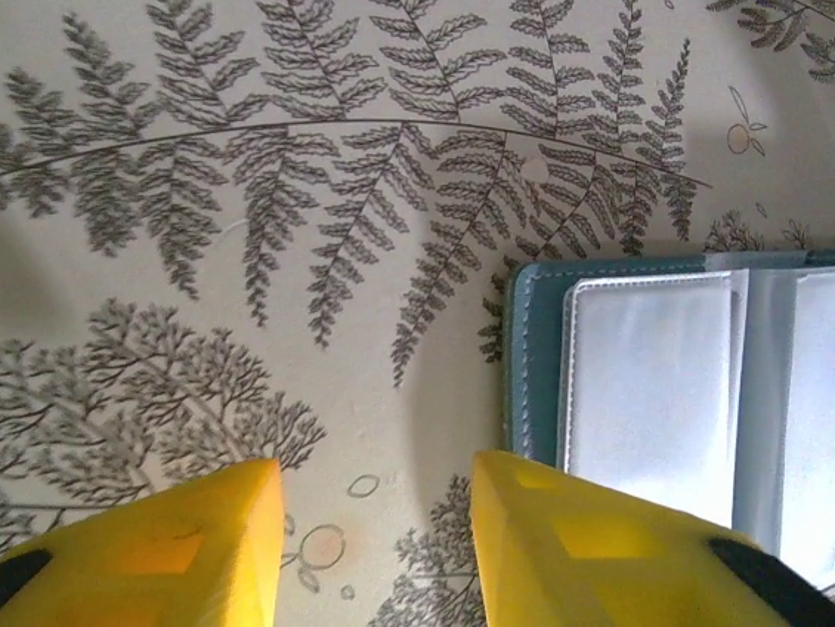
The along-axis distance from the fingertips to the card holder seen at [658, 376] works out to 3.8 centimeters.
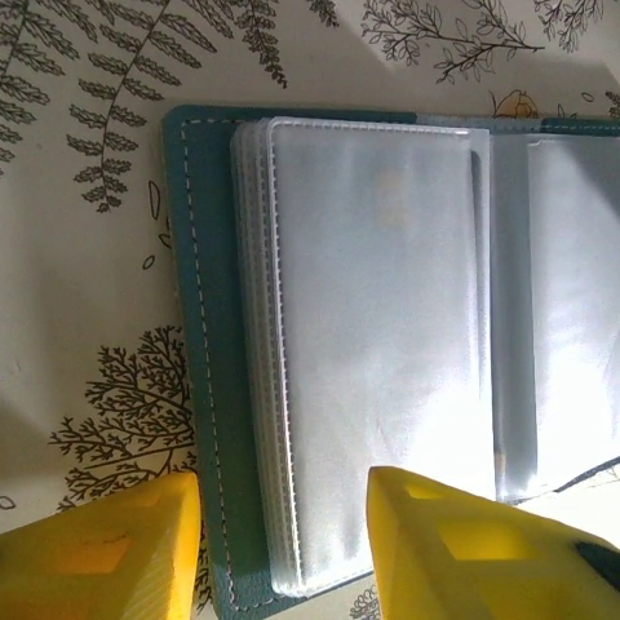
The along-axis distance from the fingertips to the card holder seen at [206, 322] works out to 1.5 centimeters.
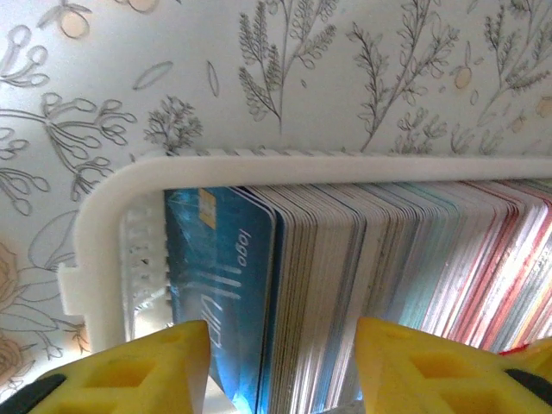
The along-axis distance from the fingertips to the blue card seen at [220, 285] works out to 1.4 centimeters.
